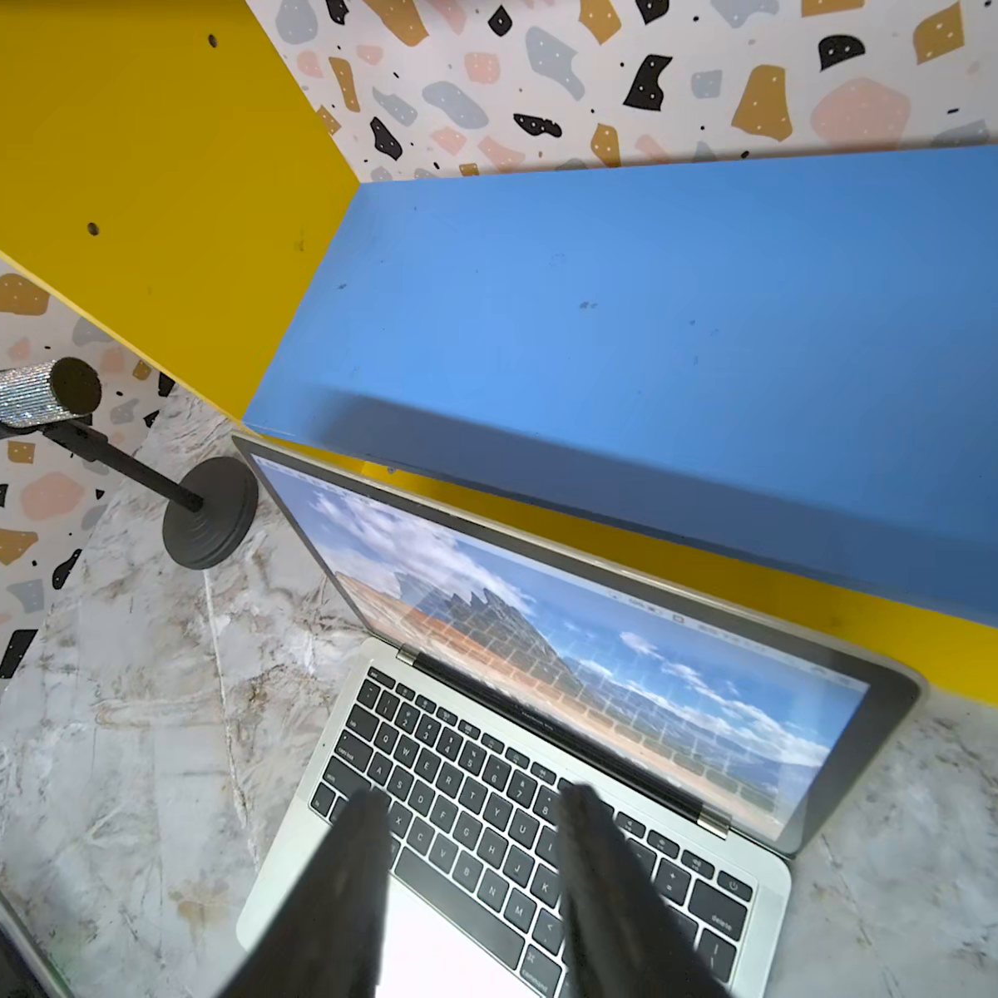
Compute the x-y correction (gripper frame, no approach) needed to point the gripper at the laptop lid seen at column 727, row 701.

90 millimetres right, then 65 millimetres down

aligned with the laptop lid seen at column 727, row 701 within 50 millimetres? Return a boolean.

false

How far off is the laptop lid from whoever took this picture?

203 millimetres

